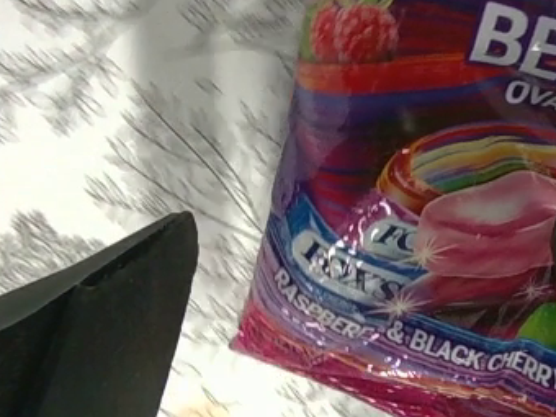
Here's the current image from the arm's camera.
Comparing the spot at x=61, y=2 and the spot at x=483, y=251, the smaller distance from the camera belongs to the spot at x=483, y=251.
Comparing the spot at x=391, y=56 and the spot at x=283, y=203, the smaller distance from the camera belongs to the spot at x=391, y=56.
Comparing the spot at x=491, y=336 and the spot at x=434, y=113, the smaller distance from the camera belongs to the spot at x=434, y=113.
The direct distance between the spot at x=391, y=56 and the spot at x=61, y=2 works out to 94mm.
The spot at x=448, y=219 sits 119mm from the camera.
